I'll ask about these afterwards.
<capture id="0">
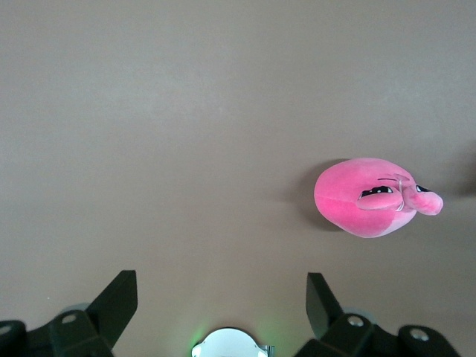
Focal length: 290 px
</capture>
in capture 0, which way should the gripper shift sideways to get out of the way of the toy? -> left
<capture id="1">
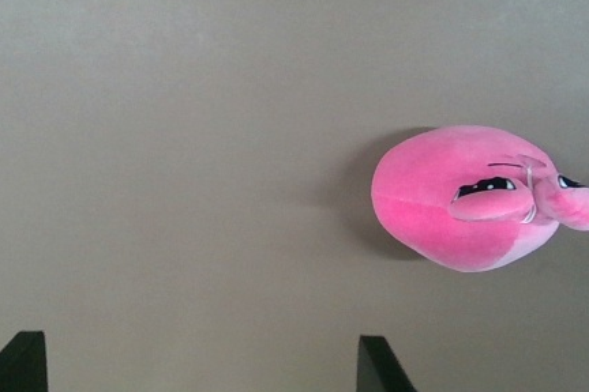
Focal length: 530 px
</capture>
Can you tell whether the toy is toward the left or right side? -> right
